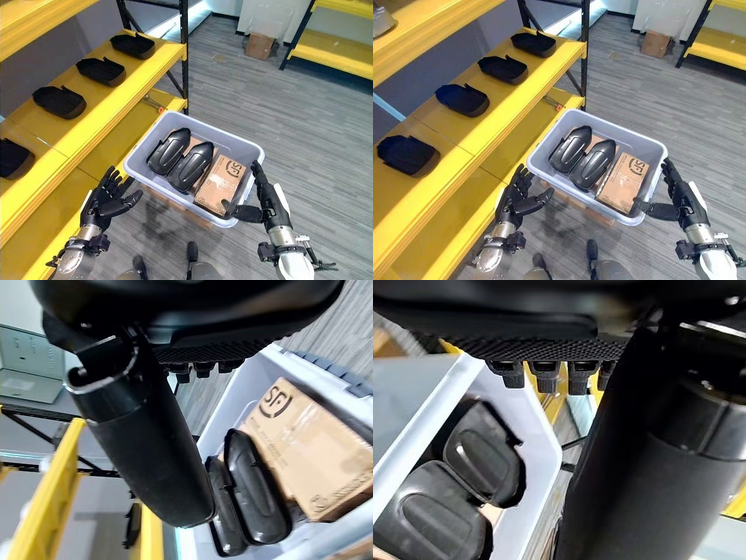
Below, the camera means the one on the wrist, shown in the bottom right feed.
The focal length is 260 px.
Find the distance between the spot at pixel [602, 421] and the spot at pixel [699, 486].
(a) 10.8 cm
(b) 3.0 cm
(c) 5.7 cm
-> (b)
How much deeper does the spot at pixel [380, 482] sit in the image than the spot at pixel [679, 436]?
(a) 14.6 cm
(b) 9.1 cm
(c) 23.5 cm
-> (c)
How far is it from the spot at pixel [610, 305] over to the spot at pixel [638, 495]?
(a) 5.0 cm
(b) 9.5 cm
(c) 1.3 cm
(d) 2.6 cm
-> (a)
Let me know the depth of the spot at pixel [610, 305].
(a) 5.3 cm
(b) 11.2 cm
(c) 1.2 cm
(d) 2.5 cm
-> (a)
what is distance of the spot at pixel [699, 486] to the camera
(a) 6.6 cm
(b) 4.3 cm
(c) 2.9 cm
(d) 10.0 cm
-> (a)
